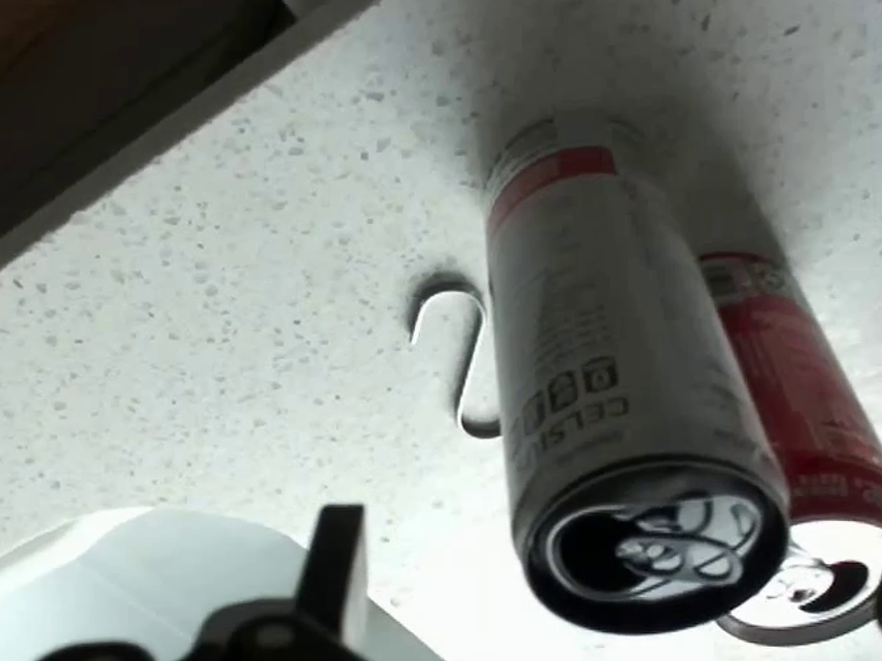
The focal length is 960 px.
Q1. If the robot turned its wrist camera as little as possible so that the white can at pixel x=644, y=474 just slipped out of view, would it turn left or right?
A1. Left.

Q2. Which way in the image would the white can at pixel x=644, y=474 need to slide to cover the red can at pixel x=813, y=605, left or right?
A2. Right.

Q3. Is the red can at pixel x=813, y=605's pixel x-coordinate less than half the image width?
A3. No.

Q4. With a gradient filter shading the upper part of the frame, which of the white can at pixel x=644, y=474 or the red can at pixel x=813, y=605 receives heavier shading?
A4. The white can.

